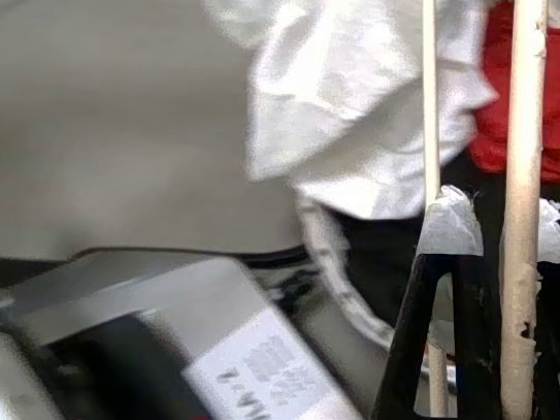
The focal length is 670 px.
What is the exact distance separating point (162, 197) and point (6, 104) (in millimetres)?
285

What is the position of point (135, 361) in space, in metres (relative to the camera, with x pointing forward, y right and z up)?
(0.647, -0.125, -0.138)

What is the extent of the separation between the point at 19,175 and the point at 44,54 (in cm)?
19.8

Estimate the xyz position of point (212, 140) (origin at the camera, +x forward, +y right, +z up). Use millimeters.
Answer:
(1004, -88, 98)

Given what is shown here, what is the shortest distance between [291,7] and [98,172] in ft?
2.223

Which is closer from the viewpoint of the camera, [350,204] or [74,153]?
[350,204]

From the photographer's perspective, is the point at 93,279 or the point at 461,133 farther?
the point at 93,279

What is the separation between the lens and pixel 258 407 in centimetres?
60.8

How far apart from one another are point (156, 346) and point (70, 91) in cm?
55.2

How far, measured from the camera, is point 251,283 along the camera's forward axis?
0.655 m

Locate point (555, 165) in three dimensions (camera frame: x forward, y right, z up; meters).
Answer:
(0.544, 0.234, 0.039)

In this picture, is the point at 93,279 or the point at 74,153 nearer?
the point at 93,279

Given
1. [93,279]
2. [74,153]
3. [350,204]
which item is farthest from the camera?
[74,153]

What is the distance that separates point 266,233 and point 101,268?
0.273 metres

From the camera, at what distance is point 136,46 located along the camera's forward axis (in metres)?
1.088

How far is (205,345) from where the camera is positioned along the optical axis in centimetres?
64.0

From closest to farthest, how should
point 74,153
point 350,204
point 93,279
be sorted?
point 350,204 < point 93,279 < point 74,153

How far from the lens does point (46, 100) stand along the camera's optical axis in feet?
3.539

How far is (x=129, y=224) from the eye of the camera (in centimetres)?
97.8

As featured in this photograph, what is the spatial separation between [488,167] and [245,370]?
0.283 metres

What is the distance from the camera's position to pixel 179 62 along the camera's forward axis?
106.5 centimetres

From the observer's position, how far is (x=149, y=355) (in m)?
0.647

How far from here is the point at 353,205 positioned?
20.58 inches
